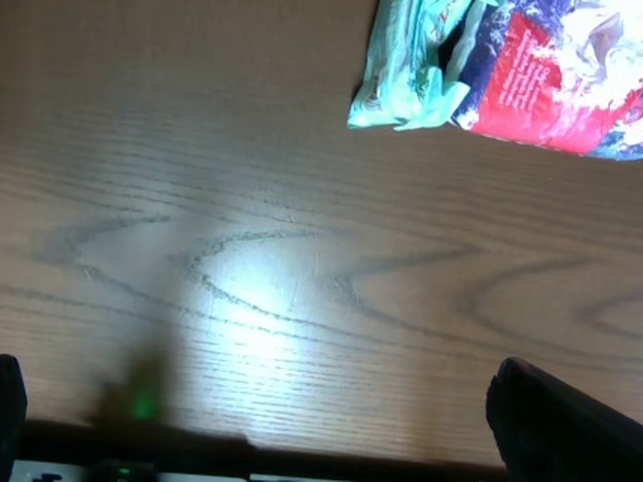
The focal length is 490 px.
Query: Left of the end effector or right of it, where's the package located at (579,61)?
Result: Right.
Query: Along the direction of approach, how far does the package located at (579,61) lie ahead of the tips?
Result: 190 mm.
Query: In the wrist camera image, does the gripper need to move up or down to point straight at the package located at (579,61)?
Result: Up.
